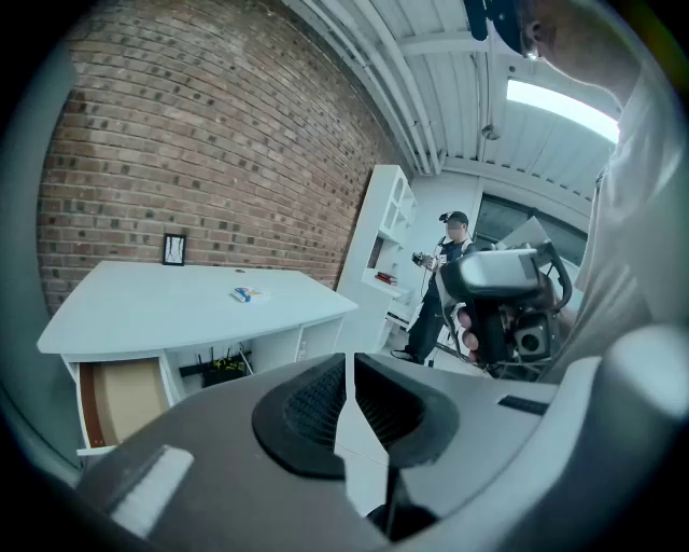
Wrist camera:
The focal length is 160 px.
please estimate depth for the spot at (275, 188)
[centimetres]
90.8 cm
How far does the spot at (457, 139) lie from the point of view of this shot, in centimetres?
160.0 cm
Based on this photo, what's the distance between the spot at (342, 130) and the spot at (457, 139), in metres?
1.762 m
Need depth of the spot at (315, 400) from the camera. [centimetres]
7.1 cm
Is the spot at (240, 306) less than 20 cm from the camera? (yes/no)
No
